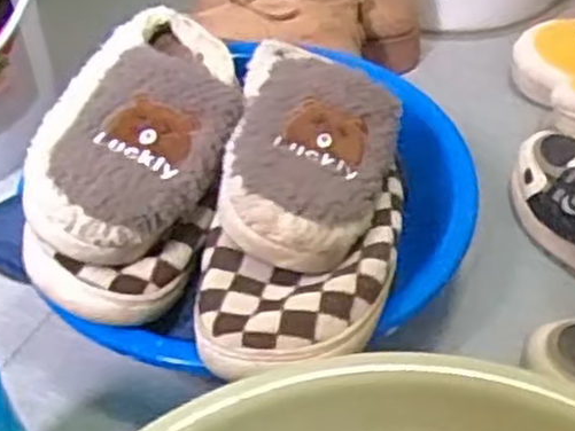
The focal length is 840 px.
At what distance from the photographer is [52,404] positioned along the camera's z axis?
632mm

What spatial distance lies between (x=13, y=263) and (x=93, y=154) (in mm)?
103

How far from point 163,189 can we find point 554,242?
1.141ft

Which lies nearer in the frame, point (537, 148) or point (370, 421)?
point (370, 421)

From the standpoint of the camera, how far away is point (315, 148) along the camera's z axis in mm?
558

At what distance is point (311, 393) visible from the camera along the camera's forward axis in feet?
1.471

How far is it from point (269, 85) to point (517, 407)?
11.26 inches

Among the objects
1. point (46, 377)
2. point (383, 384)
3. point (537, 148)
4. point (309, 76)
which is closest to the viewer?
point (383, 384)

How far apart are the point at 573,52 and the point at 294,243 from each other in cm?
42.7

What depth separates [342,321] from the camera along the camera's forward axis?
0.504m

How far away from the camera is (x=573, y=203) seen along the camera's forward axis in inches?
26.58

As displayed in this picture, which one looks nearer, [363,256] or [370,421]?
[370,421]

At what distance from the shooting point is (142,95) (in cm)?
58.1

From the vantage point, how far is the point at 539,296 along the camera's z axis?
700 mm

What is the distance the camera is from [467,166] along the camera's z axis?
66.2 cm

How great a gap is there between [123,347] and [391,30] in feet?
1.538

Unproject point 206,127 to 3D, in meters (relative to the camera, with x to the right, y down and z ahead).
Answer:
(-0.054, -0.058, 0.574)

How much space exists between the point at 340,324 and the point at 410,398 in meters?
0.072

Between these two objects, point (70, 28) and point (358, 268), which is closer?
point (358, 268)

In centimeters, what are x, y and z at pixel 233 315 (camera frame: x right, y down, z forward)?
(-3.3, 6.1, 51.2)

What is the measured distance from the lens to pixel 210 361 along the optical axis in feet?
1.654

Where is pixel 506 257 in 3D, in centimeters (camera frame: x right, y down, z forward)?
(19.9, 3.8, 74.7)

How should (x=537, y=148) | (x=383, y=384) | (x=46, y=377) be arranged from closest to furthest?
(x=383, y=384), (x=46, y=377), (x=537, y=148)
